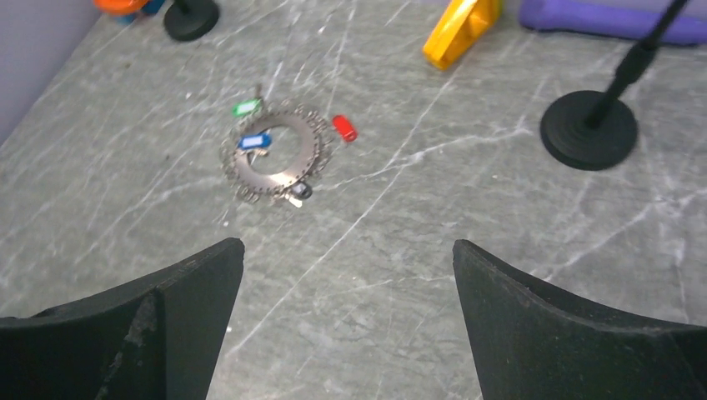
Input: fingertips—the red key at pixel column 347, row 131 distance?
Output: 15.4 inches.
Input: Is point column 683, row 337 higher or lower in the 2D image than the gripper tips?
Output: Lower.
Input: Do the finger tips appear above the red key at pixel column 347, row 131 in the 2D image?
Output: No.
